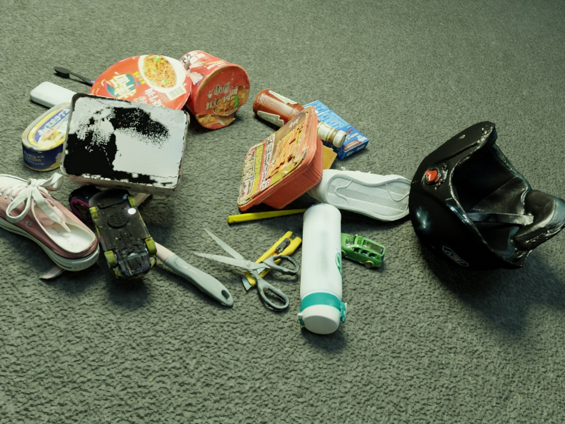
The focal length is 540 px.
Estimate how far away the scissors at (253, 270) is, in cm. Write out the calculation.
Edge pixels: (208, 235), (298, 264)
Real size parallel to the image plane ≈ 14.6 cm
Size in the image = √((298 − 208)² + (264 − 235)²) = 95 px
Distance from the camera = focal length × real size / size in the image = 540 × 14.6 / 95 = 83.0 cm
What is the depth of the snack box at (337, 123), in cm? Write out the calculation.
Edge pixels: (317, 100), (353, 154)
Real size parallel to the image plane ≈ 14.0 cm
Size in the image = √((353 − 317)² + (154 − 100)²) = 65 px
Distance from the camera = focal length × real size / size in the image = 540 × 14.0 / 65 = 116.3 cm
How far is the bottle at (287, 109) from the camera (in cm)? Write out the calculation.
Edge pixels: (255, 99), (344, 141)
Real size parallel to the image plane ≈ 20.5 cm
Size in the image = √((344 − 255)² + (141 − 99)²) = 98 px
Distance from the camera = focal length × real size / size in the image = 540 × 20.5 / 98 = 113.0 cm
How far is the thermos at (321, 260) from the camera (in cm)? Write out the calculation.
Edge pixels: (327, 203), (321, 334)
Real size parallel to the image plane ≈ 20.9 cm
Size in the image = √((327 − 321)² + (334 − 203)²) = 131 px
Distance from the camera = focal length × real size / size in the image = 540 × 20.9 / 131 = 86.2 cm
